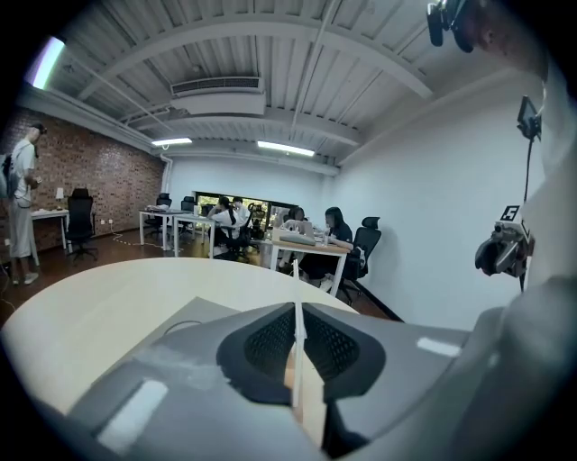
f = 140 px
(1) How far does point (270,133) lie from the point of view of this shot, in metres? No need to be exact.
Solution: 2.71 metres
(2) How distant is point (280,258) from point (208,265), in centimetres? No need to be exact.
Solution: 197 centimetres
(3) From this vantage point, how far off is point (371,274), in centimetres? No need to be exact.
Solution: 176 centimetres
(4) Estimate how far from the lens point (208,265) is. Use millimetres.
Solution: 495 millimetres
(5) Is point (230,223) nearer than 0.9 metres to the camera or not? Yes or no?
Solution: No
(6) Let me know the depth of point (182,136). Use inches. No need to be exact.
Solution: 104 inches
